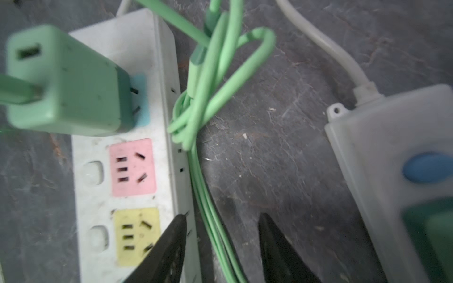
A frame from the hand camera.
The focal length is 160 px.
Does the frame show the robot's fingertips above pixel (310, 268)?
yes
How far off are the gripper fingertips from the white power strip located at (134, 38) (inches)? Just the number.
5.1
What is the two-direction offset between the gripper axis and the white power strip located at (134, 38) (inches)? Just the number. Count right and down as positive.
-2.3, -3.7
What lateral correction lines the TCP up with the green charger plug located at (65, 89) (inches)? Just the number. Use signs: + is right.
-2.6
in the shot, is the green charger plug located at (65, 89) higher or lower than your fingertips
higher
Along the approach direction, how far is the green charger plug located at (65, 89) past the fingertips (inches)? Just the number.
0.3
